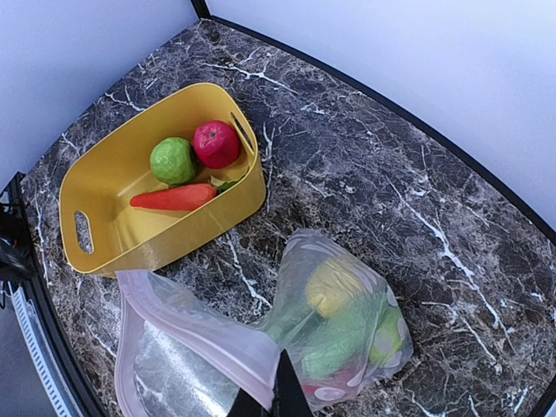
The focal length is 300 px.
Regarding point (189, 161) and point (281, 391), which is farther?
point (189, 161)

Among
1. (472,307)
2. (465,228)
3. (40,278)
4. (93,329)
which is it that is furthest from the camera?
(40,278)

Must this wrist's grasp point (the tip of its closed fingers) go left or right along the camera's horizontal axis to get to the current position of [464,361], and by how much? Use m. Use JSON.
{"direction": "right", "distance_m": 0.258}

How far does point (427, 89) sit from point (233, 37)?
472mm

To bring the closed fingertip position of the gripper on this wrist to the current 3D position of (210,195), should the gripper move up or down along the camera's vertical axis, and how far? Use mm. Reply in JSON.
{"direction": "up", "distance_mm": 71}

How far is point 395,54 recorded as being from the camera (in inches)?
15.96

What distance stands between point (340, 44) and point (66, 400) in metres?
0.825

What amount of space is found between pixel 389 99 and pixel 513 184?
268mm

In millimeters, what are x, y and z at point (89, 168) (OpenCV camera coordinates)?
(-304, -69, 435)

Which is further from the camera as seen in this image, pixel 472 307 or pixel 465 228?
pixel 465 228

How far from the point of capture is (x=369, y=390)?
1.038 ft

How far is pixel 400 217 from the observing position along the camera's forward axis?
39.7 centimetres

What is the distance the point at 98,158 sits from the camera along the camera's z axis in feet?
1.430

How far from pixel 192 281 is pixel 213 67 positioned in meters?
0.462

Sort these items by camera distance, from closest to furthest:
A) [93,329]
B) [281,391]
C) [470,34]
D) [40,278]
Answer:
[281,391] → [470,34] → [93,329] → [40,278]

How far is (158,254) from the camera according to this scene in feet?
1.231

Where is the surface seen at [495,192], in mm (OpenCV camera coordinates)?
(357, -26, 377)

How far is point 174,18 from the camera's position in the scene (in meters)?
0.695

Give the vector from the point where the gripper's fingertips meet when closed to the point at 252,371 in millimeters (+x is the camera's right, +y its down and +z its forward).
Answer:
(-5, -7, -19)

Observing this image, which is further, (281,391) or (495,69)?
(495,69)

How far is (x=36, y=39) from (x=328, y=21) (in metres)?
0.671

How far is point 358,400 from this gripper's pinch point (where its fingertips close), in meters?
0.313

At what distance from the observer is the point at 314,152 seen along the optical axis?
466 mm

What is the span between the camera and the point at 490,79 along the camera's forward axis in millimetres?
296

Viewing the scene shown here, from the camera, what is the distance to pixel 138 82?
64.9 centimetres

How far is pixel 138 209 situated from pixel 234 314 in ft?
0.820

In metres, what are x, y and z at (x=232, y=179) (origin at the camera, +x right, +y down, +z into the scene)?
(-0.060, -0.047, 0.474)
